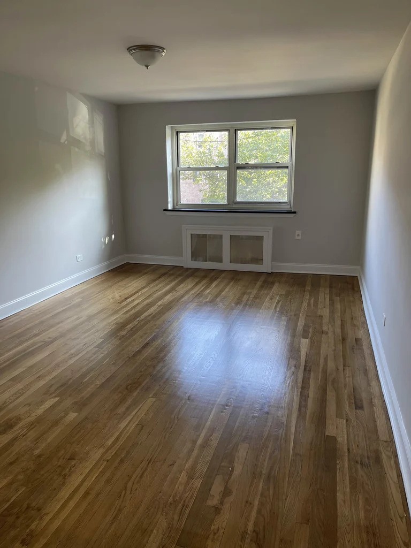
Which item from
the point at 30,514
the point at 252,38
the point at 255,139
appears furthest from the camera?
the point at 255,139

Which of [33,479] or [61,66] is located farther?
[61,66]

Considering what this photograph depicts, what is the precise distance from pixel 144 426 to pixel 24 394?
2.85 ft

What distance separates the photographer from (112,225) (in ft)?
19.0

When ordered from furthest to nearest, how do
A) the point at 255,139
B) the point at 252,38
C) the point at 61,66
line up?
the point at 255,139 → the point at 61,66 → the point at 252,38

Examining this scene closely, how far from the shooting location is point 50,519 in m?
1.61

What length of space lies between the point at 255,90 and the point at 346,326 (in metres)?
2.89

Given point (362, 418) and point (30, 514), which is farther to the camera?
point (362, 418)

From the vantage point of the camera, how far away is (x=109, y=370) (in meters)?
2.83

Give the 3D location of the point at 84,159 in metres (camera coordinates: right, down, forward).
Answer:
(-1.52, -1.44, 5.04)

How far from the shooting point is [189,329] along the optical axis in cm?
357

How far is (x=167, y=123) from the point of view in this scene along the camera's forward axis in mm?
5578

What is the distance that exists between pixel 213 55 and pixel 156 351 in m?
2.40

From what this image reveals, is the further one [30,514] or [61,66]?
[61,66]

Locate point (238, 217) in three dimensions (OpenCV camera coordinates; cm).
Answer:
(46, -79, 555)

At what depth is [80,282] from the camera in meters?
5.12

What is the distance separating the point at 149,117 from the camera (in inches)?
222

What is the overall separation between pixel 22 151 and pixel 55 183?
59cm

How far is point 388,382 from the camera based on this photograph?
2.46m

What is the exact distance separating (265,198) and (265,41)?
2.78m

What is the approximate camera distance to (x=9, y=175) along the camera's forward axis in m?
3.87

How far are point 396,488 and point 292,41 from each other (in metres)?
2.86

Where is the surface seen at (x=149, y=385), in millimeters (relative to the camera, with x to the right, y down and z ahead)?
(-366, 731, 2629)
